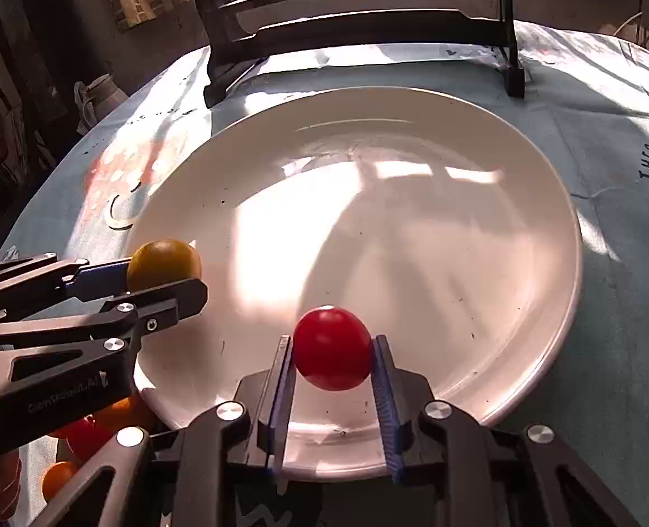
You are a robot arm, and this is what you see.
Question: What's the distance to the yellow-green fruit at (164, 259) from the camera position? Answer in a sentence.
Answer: The camera is 15.4 centimetres from the yellow-green fruit at (164, 259).

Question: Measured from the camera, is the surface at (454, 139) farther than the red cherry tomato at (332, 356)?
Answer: yes

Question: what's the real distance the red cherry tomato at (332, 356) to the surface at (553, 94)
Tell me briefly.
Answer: ~31.7 centimetres

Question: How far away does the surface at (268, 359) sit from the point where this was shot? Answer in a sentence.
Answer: Its depth is about 15.9 centimetres.

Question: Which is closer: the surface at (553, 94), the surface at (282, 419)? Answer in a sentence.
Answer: It looks like the surface at (282, 419) is nearer.

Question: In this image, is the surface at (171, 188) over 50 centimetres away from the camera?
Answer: no

